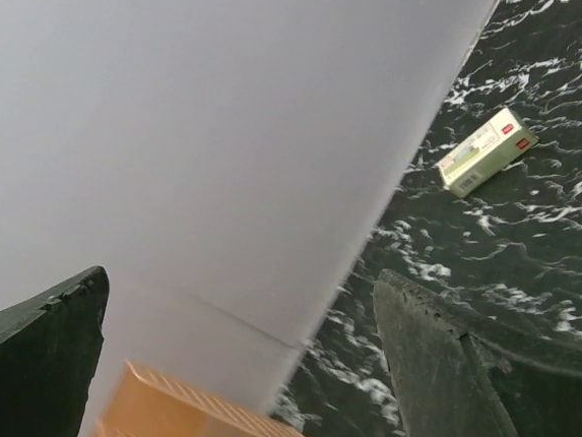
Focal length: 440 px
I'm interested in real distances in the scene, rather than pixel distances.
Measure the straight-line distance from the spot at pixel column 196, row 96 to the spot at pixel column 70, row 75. I'd say 18.0 cm.
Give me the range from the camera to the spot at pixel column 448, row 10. That's 78.7 cm.
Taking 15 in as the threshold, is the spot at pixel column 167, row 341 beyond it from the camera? Yes
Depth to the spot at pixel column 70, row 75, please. 59.1 cm or so.
